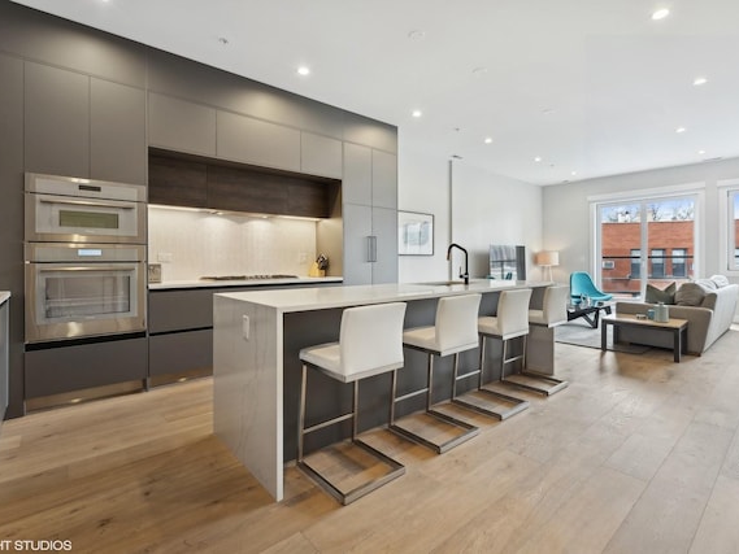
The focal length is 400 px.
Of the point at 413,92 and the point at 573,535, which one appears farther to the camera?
the point at 413,92

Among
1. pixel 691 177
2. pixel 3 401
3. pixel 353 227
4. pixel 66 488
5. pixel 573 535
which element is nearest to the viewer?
pixel 573 535

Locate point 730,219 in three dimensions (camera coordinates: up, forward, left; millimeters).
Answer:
(1031, 6998, -6512)

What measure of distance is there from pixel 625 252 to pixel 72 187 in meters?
9.39

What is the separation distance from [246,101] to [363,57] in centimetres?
126

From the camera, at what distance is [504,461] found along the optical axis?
2227mm

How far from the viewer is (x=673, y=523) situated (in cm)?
167

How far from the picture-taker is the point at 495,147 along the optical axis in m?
6.32

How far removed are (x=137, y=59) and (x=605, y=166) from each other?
766cm

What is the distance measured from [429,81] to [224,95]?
202 centimetres

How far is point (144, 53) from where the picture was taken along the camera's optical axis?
345 cm

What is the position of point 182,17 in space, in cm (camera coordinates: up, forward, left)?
(195, 305, 140)

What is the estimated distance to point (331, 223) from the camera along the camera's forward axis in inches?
197

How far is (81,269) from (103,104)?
1.32m

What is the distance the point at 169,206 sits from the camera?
13.1 ft

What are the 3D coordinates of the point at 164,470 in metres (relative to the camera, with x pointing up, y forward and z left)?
(-1.04, 2.19, 1.10)

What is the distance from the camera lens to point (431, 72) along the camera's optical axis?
12.7 ft

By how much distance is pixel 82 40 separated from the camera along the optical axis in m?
3.17

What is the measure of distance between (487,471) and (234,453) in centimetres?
142

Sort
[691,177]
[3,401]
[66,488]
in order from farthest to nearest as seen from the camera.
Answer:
1. [691,177]
2. [3,401]
3. [66,488]

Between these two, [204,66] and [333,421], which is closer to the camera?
[333,421]

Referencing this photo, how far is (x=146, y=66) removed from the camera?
3.45 meters

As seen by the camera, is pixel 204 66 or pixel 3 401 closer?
pixel 3 401
